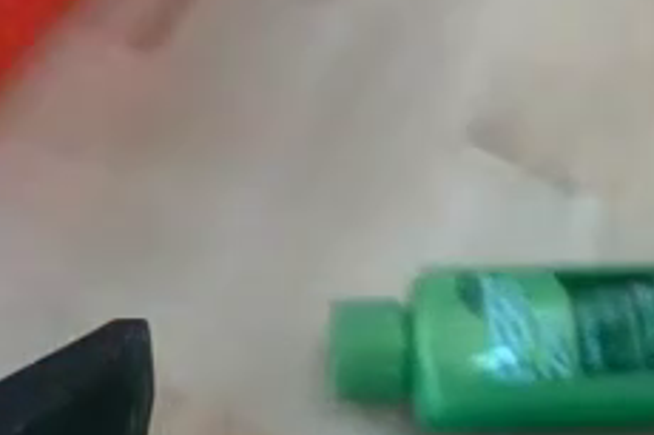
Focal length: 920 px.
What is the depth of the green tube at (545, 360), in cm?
20.3
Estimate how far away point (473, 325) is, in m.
0.20
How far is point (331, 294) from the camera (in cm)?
22.9
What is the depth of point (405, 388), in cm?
20.4
